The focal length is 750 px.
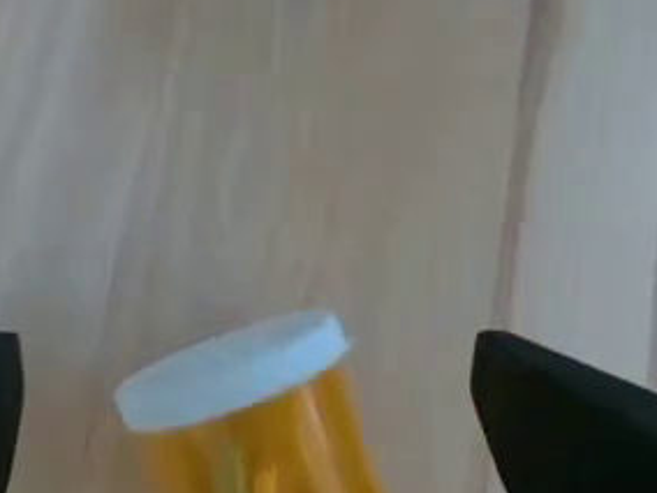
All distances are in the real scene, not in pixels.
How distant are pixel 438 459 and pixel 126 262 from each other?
86mm

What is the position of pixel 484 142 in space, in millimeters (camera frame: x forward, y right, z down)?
(203, 39, -27)

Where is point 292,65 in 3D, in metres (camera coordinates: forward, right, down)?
(0.184, -0.009, -0.044)

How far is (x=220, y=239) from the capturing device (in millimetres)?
169

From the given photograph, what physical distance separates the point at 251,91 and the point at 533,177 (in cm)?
7.8

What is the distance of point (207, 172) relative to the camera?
6.71 inches

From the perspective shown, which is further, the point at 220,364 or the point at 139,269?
the point at 139,269

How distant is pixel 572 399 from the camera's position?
0.296ft

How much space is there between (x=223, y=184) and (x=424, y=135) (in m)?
0.06

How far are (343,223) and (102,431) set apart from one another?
74 mm

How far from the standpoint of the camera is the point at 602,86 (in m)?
0.22

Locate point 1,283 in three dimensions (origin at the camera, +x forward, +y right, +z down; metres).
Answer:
(0.148, -0.068, 0.008)

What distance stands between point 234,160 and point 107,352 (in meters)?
0.05

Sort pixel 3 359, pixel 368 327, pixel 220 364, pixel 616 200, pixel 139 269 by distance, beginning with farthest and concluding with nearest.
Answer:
pixel 616 200
pixel 368 327
pixel 139 269
pixel 220 364
pixel 3 359

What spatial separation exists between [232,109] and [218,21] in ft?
0.07

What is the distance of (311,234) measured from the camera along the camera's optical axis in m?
0.18

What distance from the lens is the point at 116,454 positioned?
15.3 cm

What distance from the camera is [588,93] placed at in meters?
0.22

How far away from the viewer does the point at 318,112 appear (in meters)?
0.18

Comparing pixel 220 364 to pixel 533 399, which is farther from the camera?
pixel 220 364

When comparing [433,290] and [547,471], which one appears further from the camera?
[433,290]

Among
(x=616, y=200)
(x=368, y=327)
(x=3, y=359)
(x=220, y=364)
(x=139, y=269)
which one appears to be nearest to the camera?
(x=3, y=359)

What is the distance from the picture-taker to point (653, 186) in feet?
0.73
